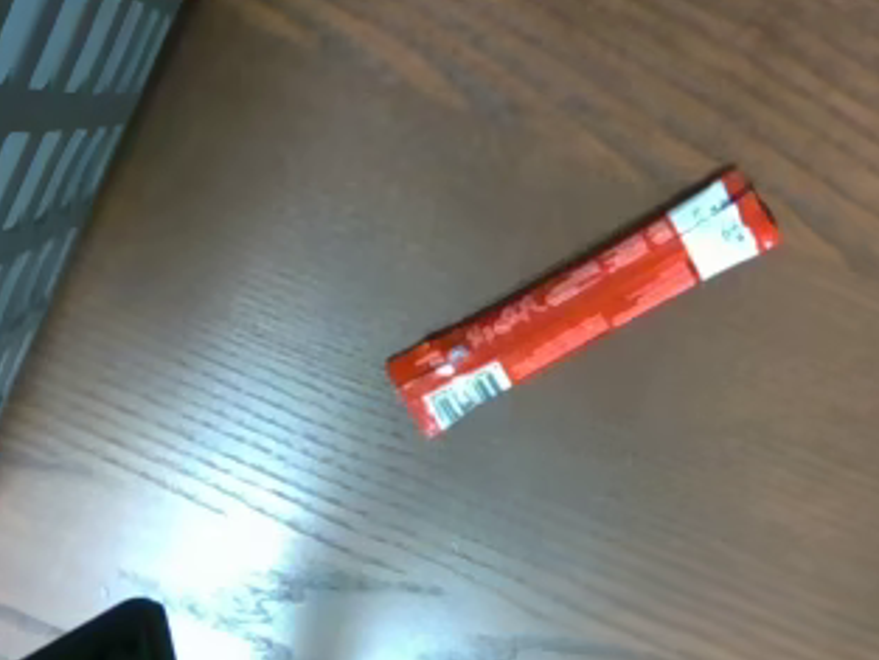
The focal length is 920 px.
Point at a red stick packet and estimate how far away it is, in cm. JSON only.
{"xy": [706, 231], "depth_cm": 35.2}
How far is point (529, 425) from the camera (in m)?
0.367
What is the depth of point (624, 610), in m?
0.386
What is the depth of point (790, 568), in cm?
39.1
